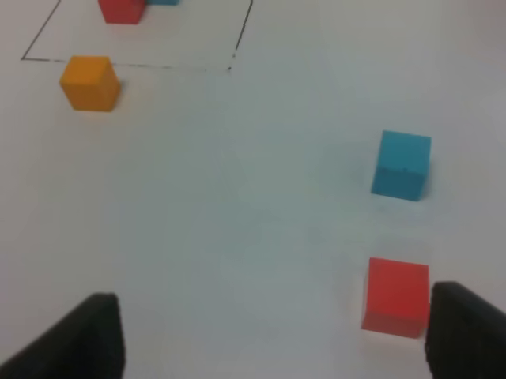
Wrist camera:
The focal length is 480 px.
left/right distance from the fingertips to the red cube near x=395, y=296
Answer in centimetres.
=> right 9.6
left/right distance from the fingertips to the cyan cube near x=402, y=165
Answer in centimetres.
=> right 12.1
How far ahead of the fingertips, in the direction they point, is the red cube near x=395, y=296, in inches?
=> 6.6
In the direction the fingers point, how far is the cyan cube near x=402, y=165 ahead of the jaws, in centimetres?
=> 25.4
